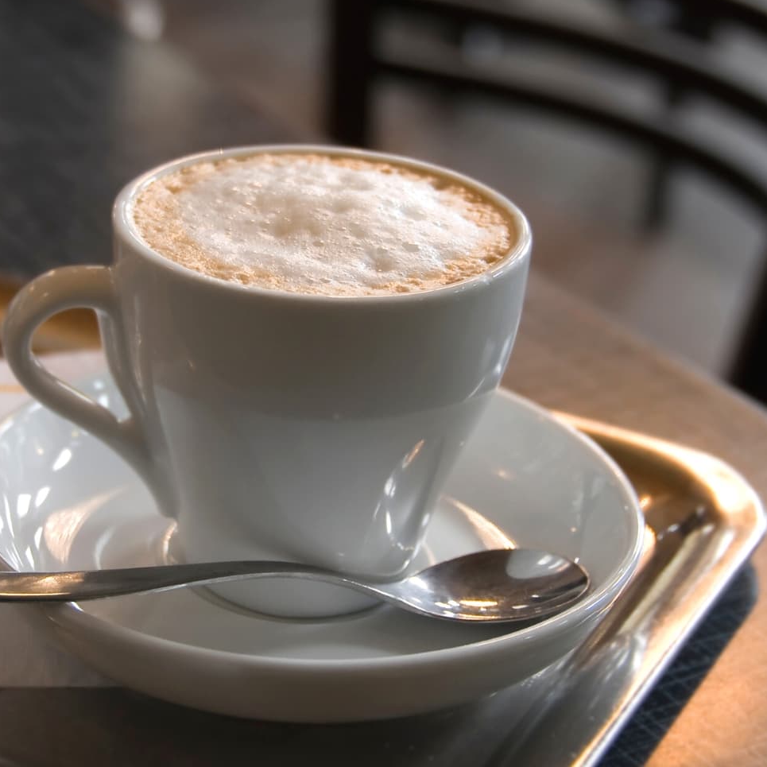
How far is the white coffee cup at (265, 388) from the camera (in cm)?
45.3
